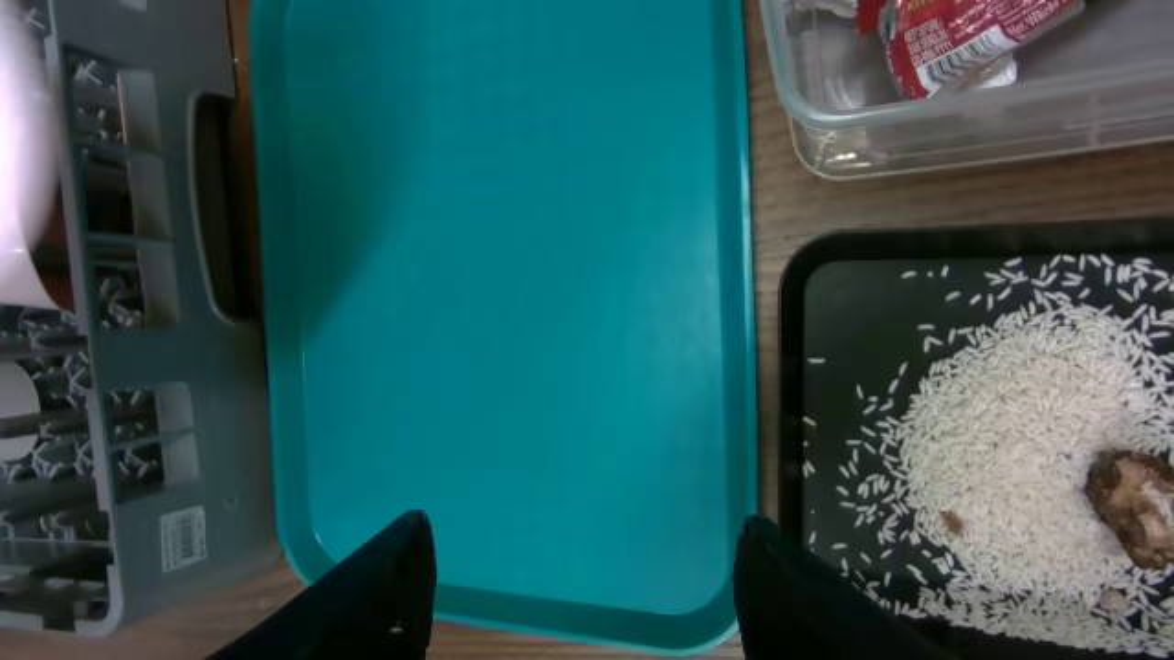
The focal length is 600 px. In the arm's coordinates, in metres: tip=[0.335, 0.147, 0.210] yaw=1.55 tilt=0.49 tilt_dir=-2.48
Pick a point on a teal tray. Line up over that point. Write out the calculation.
Teal tray: pixel (503, 158)
Going straight down, the gripper lands at: (722, 376)
Error right in the image ≈ -0.122 m
Error up in the image ≈ 0.116 m
Image right, in the arm's axes = (cos(yaw), sin(yaw)) = (cos(1.55), sin(1.55)) = (0.021, 1.000)
Image up, in the arm's axes = (-sin(yaw), cos(yaw)) = (-1.000, 0.021)
Move = error right × image right + error up × image up = -0.122 × (0.021, 1.000) + 0.116 × (-1.000, 0.021) = (-0.119, -0.120) m
New position = tip + move = (0.335, 0.147) + (-0.119, -0.120) = (0.216, 0.027) m
Distance to move = √((-0.119)² + (-0.120)²) = 0.169 m
Lined up before moving (within 0.02 m)? 0.169 ≥ 0.02, so no
